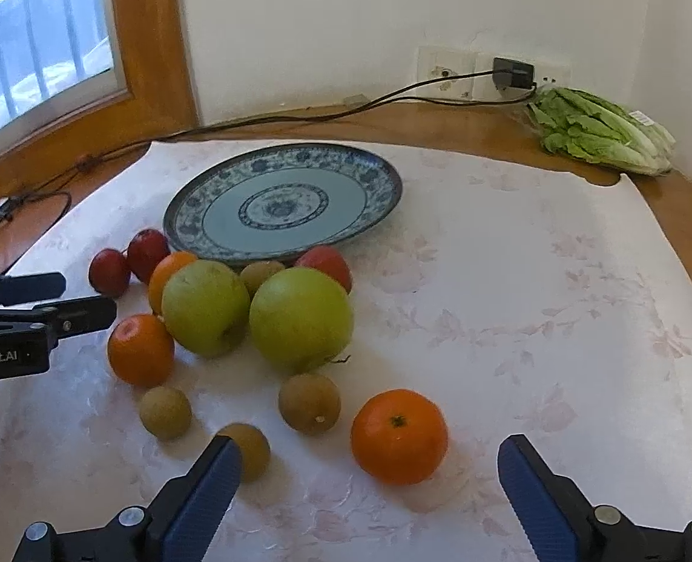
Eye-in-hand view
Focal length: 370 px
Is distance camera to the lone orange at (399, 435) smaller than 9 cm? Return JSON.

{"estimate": false}

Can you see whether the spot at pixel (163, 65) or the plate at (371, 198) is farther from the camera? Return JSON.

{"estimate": "spot at pixel (163, 65)"}

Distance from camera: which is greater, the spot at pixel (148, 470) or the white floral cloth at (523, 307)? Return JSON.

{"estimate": "white floral cloth at (523, 307)"}

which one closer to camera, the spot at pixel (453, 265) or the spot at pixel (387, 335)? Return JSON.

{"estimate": "spot at pixel (387, 335)"}

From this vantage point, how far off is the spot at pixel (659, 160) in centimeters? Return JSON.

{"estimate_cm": 32.9}

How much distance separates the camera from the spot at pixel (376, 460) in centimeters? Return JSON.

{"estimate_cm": 11.5}

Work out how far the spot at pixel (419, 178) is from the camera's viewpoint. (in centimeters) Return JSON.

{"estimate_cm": 31.2}

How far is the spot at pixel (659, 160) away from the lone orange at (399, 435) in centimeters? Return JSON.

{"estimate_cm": 47.8}

